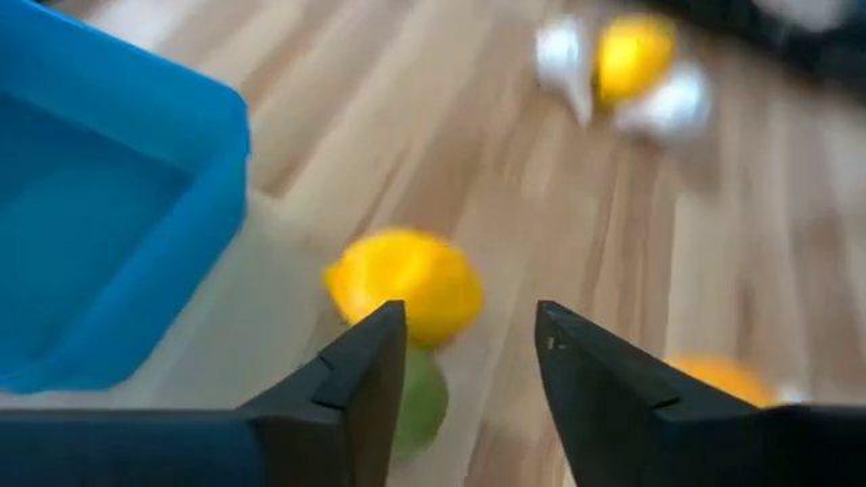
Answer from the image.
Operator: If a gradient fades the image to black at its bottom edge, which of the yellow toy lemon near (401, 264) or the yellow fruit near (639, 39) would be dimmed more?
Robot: the yellow toy lemon
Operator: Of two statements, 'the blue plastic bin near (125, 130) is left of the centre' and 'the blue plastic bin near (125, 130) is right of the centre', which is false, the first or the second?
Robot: the second
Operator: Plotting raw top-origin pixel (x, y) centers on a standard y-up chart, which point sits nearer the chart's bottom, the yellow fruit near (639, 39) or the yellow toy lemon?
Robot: the yellow fruit
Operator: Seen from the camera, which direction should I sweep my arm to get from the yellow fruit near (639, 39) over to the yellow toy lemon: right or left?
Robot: left
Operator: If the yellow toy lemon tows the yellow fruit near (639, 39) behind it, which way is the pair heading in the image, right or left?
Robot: left
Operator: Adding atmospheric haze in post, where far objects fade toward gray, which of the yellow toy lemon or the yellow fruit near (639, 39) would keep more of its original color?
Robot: the yellow toy lemon
